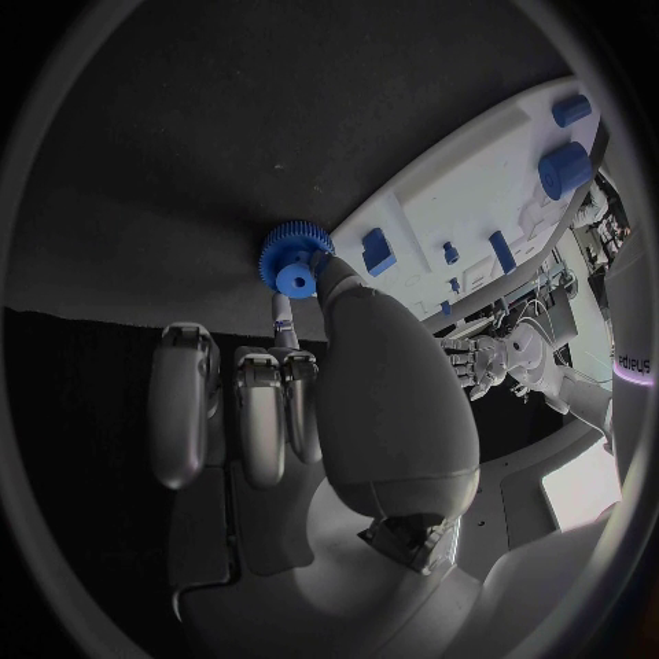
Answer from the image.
Prompt: If you measured from the camera, would the surface at [394, 272] or the surface at [268, 184] be closer?
Response: The surface at [268, 184]

Prompt: Give the depth of the surface at [463, 331] relative to the camera.
Response: 1480 millimetres

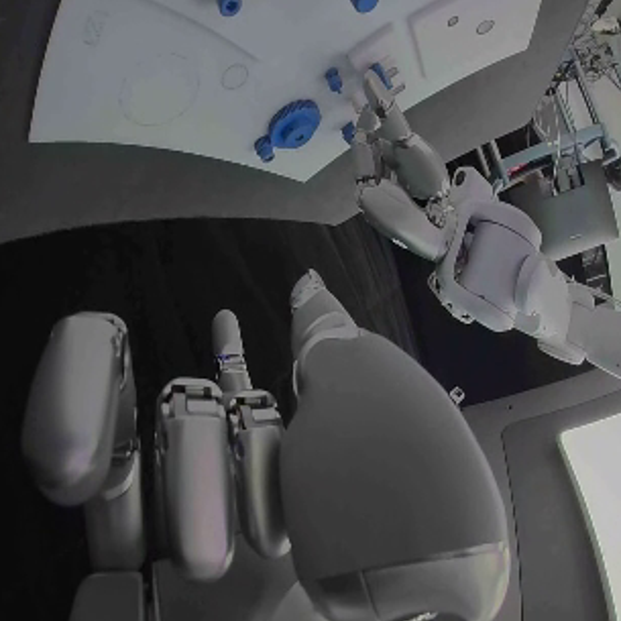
Prompt: If you measured from the camera, would the surface at [308, 82] or the surface at [410, 84] be closer?
Response: The surface at [308, 82]

Prompt: Give the depth of the surface at [465, 123] relative to the camera.
Response: 462 millimetres

